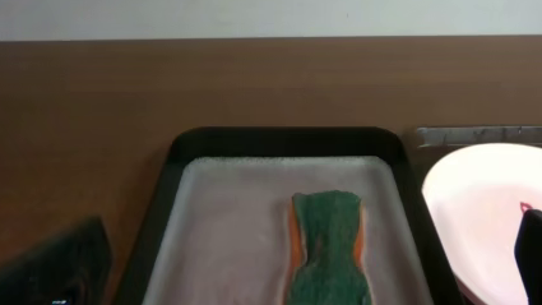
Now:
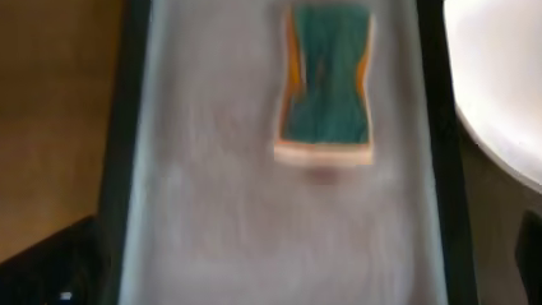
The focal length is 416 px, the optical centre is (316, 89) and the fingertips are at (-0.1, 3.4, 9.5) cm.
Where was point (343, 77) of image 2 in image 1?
[340, 248]
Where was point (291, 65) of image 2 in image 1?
[293, 247]
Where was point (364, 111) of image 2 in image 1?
[364, 280]
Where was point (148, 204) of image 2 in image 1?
out of view
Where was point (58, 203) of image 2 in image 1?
out of view
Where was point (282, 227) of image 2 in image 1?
out of view
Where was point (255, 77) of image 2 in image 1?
[259, 261]
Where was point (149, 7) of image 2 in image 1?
[172, 207]
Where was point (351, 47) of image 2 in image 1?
[346, 225]
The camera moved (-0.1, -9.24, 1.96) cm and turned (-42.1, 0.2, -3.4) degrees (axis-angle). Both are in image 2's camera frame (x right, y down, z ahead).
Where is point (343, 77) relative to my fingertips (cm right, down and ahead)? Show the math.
Match in image 1: (340, 248)
Lens distortion: small
With the camera's turn undone = (340, 248) rotated by (42.1, -0.2, 3.4) degrees = (339, -71)
Disparity in y = -71 − 77 = -148 px
Pixels from centre = -71 − 89 = -160 px
Depth = (focal length × move down − pixels from centre × move ahead) ÷ disparity = (416 × (-9.24) − (-160) × 1.96) ÷ (-148) = (-3843.84 − (-313.6)) ÷ (-148) = -3530.24 ÷ (-148) = 23.9 cm
Right of the camera = (x − centre x) × depth ÷ focal length = (343 − 316) × 23.9 ÷ 416 = 1.6 cm
Down from the camera = (y − centre y) × depth ÷ focal length = (77 − 89) × 23.9 ÷ 416 = -0.7 cm
Offset = (right, down, depth) − fingertips = (1.6, -0.7, 23.9) − (-0.1, 3.4, 9.5) = (1.7, -4.1, 14.4) cm
If I closed now, would that point be between the fingertips? no
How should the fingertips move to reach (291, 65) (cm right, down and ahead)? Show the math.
Match in image 1: (293, 247)
Lens distortion: small
With the camera's turn undone = (293, 247) rotated by (42.1, -0.2, 3.4) degrees = (292, -75)
Disparity in y = -75 − 65 = -140 px
Pixels from centre = -75 − 89 = -164 px
Depth = (focal length × move down − pixels from centre × move ahead) ÷ disparity = (416 × (-9.24) − (-164) × 1.96) ÷ (-140) = (-3843.84 − (-321.44)) ÷ (-140) = -3522.4 ÷ (-140) = 25.2 cm
Right of the camera = (x − centre x) × depth ÷ focal length = (291 − 316) × 25.2 ÷ 416 = -1.5 cm
Down from the camera = (y − centre y) × depth ÷ focal length = (65 − 89) × 25.2 ÷ 416 = -1.5 cm
Offset = (right, down, depth) − fingertips = (-1.5, -1.5, 25.2) − (-0.1, 3.4, 9.5) = (-1.4, -4.9, 15.7) cm
If I closed now, would that point be between the fingertips? no
